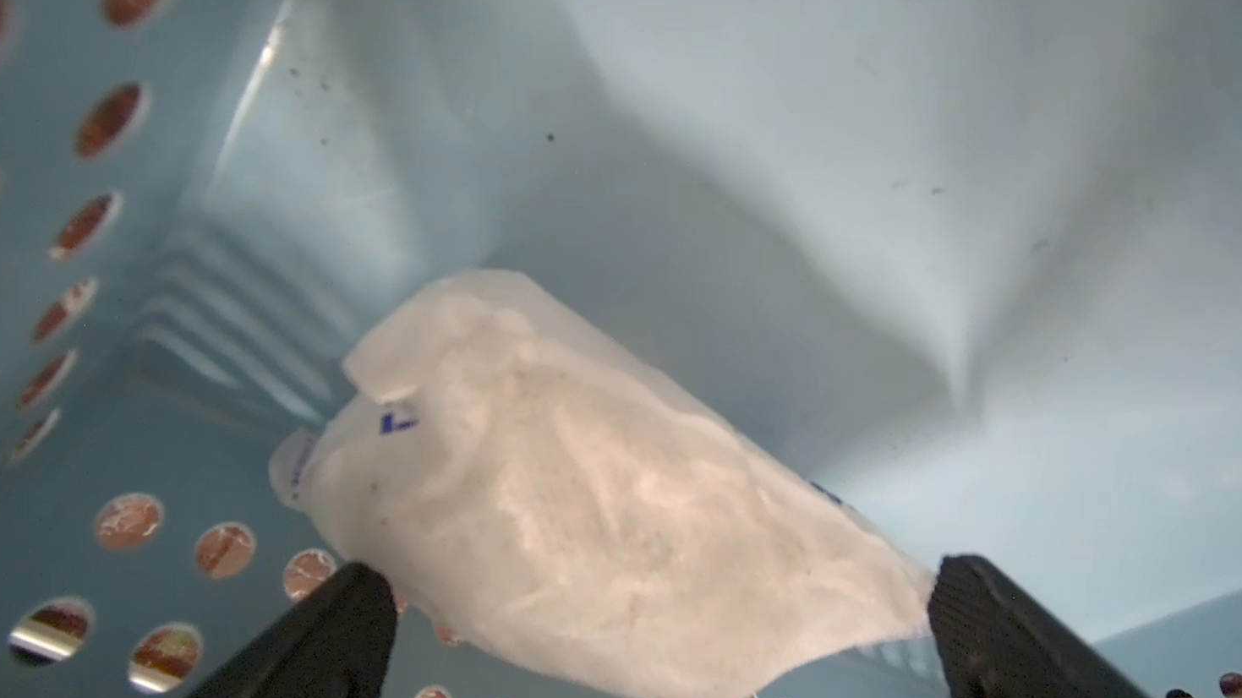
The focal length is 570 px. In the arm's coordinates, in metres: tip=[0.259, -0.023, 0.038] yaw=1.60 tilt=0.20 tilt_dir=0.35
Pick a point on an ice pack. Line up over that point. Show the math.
Ice pack: pixel (599, 536)
Going straight down, the gripper lands at: (662, 587)
Error right in the image ≈ -0.010 m
Error up in the image ≈ 0.011 m
Image right, in the arm's axes = (cos(yaw), sin(yaw)) = (cos(1.60), sin(1.60)) = (-0.029, 1.000)
Image up, in the arm's axes = (-sin(yaw), cos(yaw)) = (-1.000, -0.029)
Move = error right · image right + error up · image up = -0.010 · (-0.029, 1.000) + 0.011 · (-1.000, -0.029) = (-0.011, -0.010) m
New position = tip + move = (0.259, -0.023) + (-0.011, -0.010) = (0.248, -0.033) m
Distance to move = √((-0.011)² + (-0.010)²) = 0.015 m
Already lined up (within 0.02 m)? 0.015 < 0.02, so yes
